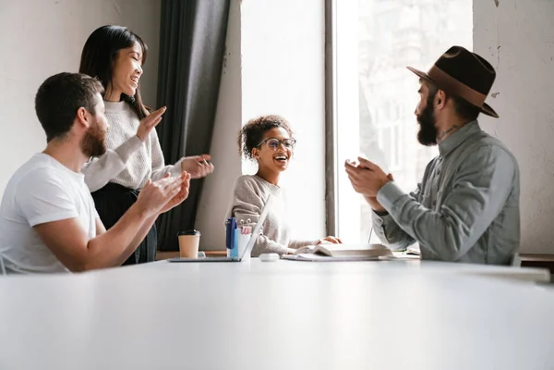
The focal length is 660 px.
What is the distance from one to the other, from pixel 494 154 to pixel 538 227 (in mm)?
777

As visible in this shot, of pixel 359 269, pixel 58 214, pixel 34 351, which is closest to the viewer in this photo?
pixel 34 351

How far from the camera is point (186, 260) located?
6.82ft

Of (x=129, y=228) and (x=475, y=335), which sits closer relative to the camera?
(x=475, y=335)

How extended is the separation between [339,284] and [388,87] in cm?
294

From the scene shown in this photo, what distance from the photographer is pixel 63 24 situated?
13.1 feet

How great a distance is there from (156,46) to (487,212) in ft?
10.1

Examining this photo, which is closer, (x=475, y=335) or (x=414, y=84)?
(x=475, y=335)

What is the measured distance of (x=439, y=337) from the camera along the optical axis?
0.51 meters

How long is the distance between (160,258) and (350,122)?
1.47 meters

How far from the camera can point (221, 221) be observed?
403 cm

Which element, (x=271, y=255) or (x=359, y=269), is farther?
(x=271, y=255)

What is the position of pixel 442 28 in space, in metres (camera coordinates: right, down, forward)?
(0.87, -0.82, 3.46)

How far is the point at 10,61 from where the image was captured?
147 inches

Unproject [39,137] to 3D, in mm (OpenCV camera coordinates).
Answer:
(-1397, -279, 3865)

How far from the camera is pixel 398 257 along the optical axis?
2275 millimetres

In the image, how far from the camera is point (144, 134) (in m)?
2.47

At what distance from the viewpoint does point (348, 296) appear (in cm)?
84

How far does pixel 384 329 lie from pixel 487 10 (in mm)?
2409

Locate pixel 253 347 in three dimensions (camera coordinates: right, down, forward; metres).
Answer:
(-0.02, 0.11, 0.46)

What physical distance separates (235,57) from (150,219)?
6.28 feet

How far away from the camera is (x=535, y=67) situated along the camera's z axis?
2516 mm

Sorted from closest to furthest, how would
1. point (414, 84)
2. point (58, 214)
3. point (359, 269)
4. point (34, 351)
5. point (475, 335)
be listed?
point (34, 351), point (475, 335), point (359, 269), point (58, 214), point (414, 84)
